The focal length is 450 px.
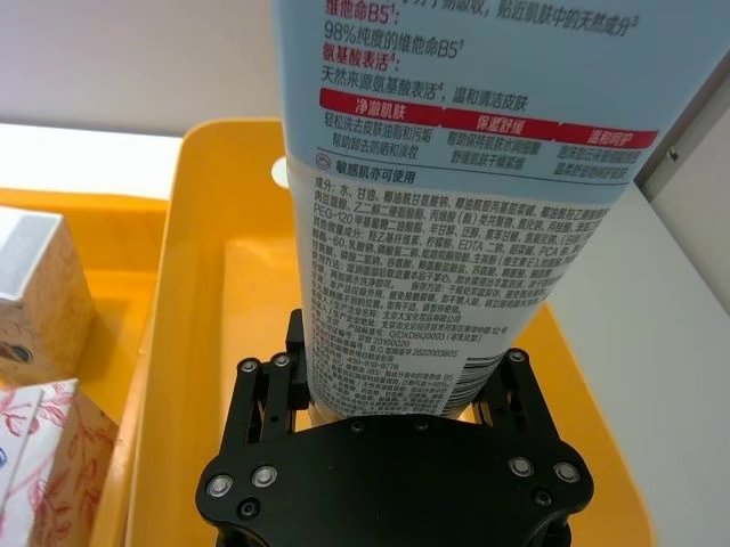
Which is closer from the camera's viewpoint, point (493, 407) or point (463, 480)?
point (463, 480)

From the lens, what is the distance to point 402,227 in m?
0.08

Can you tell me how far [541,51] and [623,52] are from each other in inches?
0.45

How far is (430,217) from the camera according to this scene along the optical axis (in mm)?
80

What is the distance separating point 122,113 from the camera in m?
0.41

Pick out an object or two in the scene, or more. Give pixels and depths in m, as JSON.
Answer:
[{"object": "tube", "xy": [456, 228], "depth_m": 0.081}]

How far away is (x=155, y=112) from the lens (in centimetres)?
41.3

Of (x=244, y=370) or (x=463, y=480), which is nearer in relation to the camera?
(x=463, y=480)

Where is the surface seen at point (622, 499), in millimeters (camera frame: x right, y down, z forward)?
(103, 92, 179)

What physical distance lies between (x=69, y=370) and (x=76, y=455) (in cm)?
11.6

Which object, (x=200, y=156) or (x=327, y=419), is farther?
(x=200, y=156)

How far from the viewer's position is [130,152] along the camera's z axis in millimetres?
415

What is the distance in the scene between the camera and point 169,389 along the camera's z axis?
0.648 feet

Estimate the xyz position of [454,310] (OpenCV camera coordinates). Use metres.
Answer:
(0.019, 0.008, 0.095)

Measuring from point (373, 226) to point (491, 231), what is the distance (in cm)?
2.1

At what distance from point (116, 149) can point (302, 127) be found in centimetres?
41.7

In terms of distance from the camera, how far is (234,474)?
0.353 feet

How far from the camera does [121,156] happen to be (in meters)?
0.41
